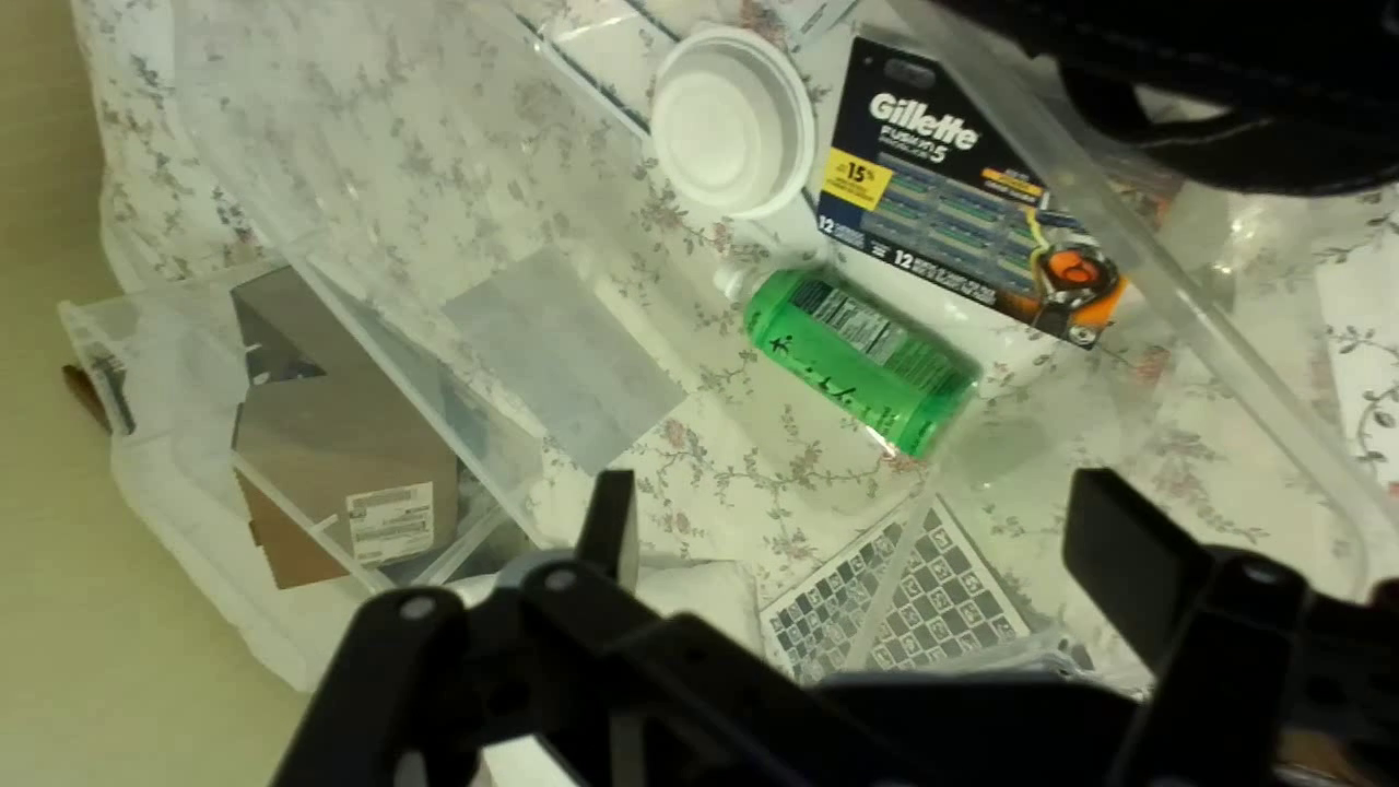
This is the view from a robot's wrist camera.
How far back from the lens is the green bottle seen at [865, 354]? Relative to the camera, the green bottle seen at [865, 354] sits at a depth of 50.8 cm.
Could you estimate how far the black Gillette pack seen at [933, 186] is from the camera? Looking through the camera, the black Gillette pack seen at [933, 186] is about 45.0 cm away.
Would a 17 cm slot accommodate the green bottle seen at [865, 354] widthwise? yep
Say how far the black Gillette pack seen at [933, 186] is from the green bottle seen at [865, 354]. The Euclidean distance from the black Gillette pack seen at [933, 186] to the green bottle seen at [865, 354] measures 11.2 cm.
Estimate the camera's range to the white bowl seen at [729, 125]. From the lens, the white bowl seen at [729, 125] is about 49.9 cm away.
